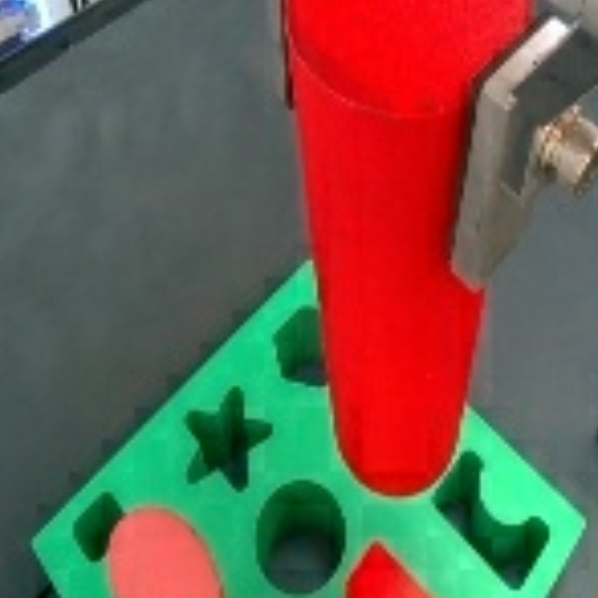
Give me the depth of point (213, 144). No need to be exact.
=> 18 in.
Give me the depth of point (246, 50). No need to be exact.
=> 19 in.
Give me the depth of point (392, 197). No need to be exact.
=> 5 in.
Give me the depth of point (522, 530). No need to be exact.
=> 15 in.
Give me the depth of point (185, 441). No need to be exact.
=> 16 in.
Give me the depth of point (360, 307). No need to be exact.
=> 6 in.
